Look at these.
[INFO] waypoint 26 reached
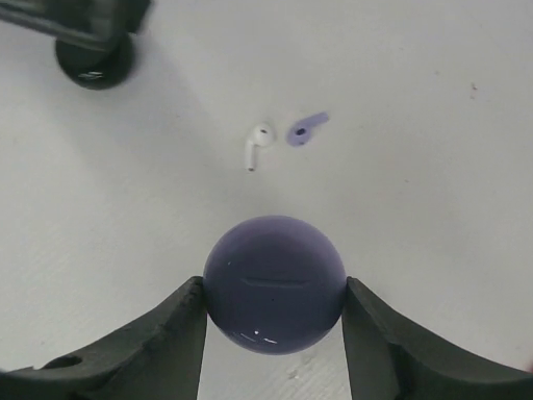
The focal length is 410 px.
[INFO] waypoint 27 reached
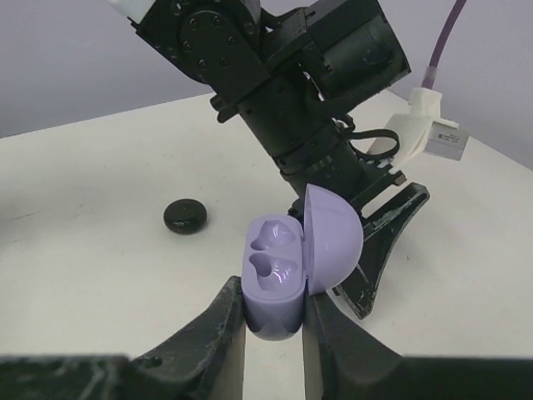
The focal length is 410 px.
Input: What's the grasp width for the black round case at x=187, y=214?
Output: Approx. 0.048 metres
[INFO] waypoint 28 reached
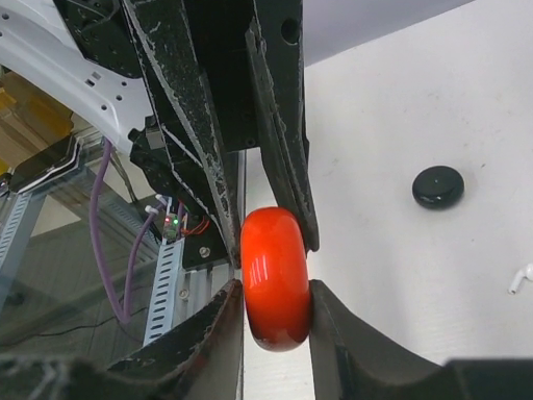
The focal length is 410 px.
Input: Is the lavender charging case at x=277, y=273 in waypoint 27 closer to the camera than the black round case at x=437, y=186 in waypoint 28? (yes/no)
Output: Yes
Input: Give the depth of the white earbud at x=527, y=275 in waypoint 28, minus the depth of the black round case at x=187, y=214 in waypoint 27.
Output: -0.123 metres
